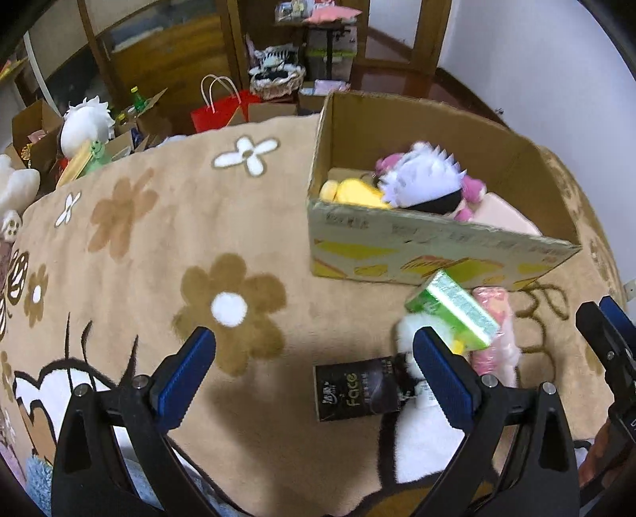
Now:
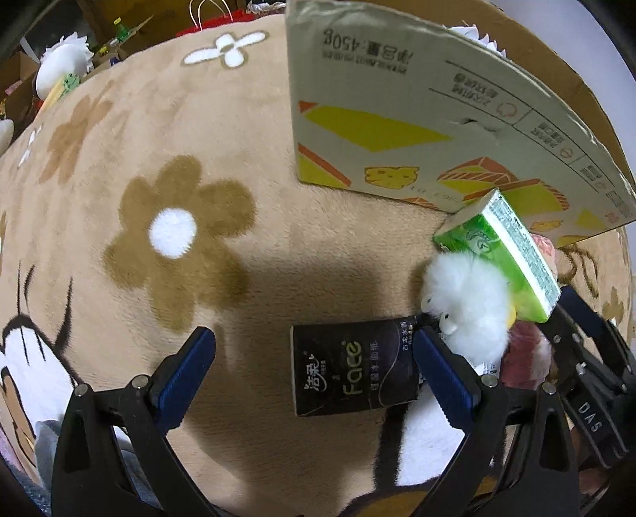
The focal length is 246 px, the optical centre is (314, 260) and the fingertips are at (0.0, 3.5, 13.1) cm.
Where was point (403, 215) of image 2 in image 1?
[382, 291]
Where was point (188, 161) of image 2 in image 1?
[234, 258]
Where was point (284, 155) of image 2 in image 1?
[302, 255]
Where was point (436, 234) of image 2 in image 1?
[407, 301]
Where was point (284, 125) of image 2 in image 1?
[300, 231]
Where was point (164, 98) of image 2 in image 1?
[204, 199]
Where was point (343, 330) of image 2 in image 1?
[346, 367]
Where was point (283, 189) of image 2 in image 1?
[303, 280]
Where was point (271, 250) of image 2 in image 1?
[298, 320]
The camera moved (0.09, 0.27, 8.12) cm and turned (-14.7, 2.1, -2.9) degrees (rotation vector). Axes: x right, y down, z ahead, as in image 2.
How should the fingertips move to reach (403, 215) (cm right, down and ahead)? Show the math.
Match in image 1: (382, 291)
Lens distortion: small
With the camera's turn undone = (382, 291) rotated by (14.7, -2.1, 2.9) degrees = (372, 231)
Parallax in x = 372 - 403 = -31 px
Pixels from centre = 372 - 314 = 58 px
Depth = (focal length * move right - pixels from centre * move ahead) / parallax = (246 * 0.09 - 58 * 8.12) / (-31) = (22.14 - 470.96) / (-31) = -448.82 / (-31) = 14.5 cm
Right of the camera ~ 5.5 cm
Down from the camera ~ -2.8 cm
From the fingertips = (right, down, depth) - fingertips = (5.5, -2.8, 14.5) - (0.0, 3.5, 13.1) = (5.5, -6.3, 1.4) cm
Is that point where the fingertips would close? no
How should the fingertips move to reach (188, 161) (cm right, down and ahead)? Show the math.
Match in image 1: (234, 258)
Lens distortion: too large to triangulate
Estimated depth ~ 14.7 cm
Right of the camera ~ -8.9 cm
Down from the camera ~ -7.0 cm
From the fingertips = (right, down, depth) - fingertips = (-8.9, -7.0, 14.7) - (0.0, 3.5, 13.1) = (-8.9, -10.5, 1.6) cm
Is that point where the fingertips would close? no
